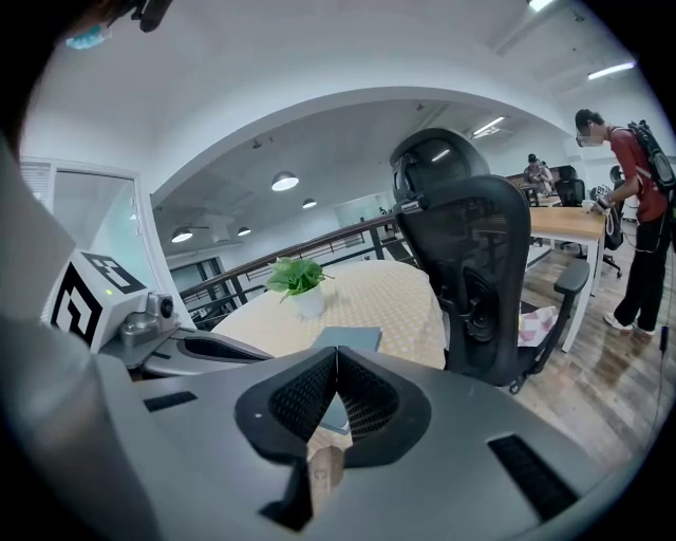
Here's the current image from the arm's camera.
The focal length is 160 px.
The spot at column 266, row 150 has a depth from the camera of 2.7 m.
Relative to the camera, the spot at column 236, row 173 sits at a depth of 3.0 m.
distance from the spot at column 202, row 199 to the spot at column 238, row 327 is roughly 4.4 m
Measured in 3D, the distance from the spot at column 236, row 173 to the spot at column 225, row 182 is 0.4 m.
Of the spot at column 225, row 182 and the spot at column 314, row 346, the shallower in depth is the spot at column 314, row 346.
From the camera's viewpoint, the farther of the spot at column 238, row 327 and the spot at column 330, row 184 is the spot at column 330, row 184.
The spot at column 266, row 150 lies at a distance from the spot at column 314, row 346 of about 3.9 m.
The depth of the spot at column 202, row 199 is 3.1 m.
